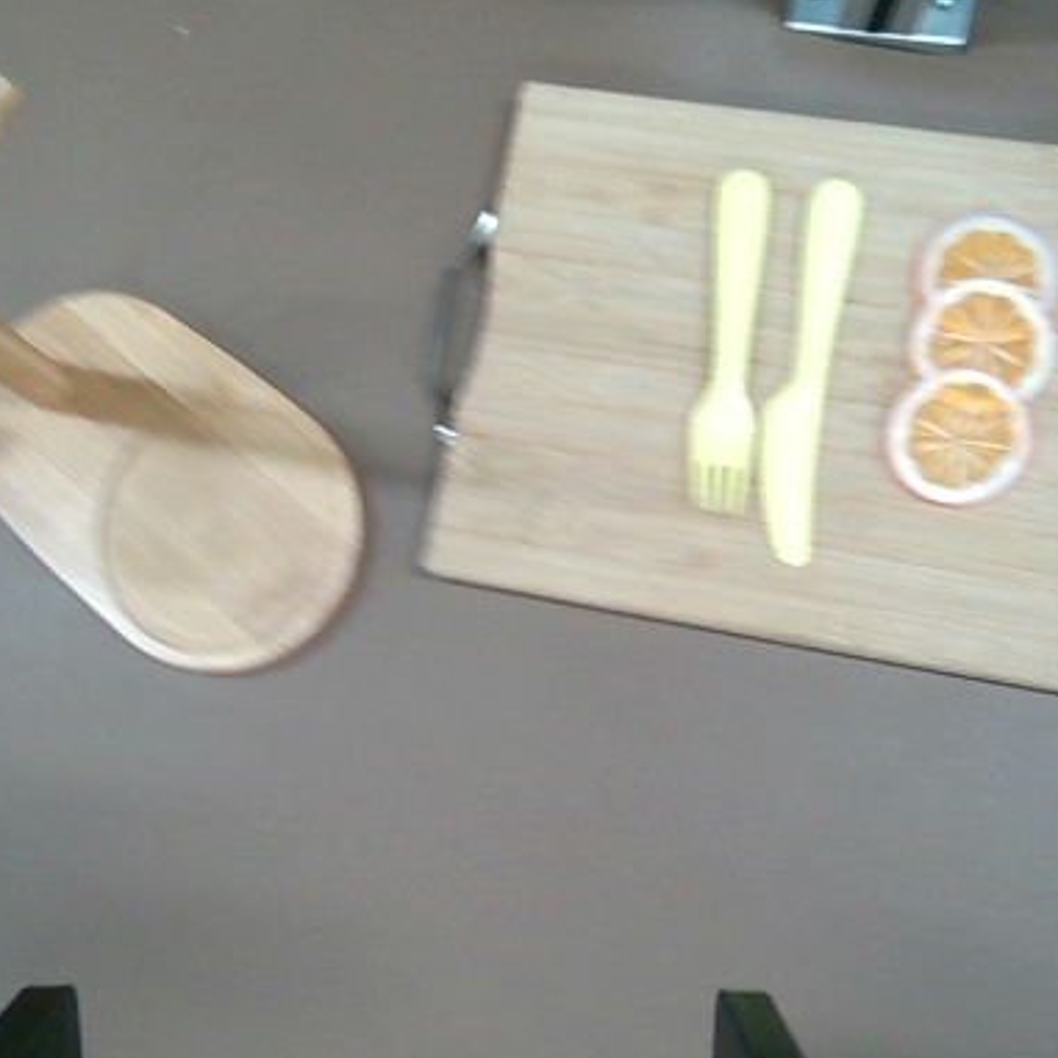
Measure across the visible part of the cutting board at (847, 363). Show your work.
True span ≈ 23.7 cm
Edge pixels: (803, 645), (884, 129)
Apparent span = √((884 − 803)² + (645 − 129)²) = 522 px
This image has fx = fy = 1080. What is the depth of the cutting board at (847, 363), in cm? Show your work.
Distance = focal length × true span / apparent span = 1080 × 23.7 / 522 = 49.0 cm
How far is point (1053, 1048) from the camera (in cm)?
45.1
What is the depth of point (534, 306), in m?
0.50
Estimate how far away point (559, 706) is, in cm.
49.2
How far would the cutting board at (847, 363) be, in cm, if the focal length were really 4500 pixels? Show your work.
Distance = focal length × true span / apparent span = 4500 × 23.7 / 522 = 204.3 cm
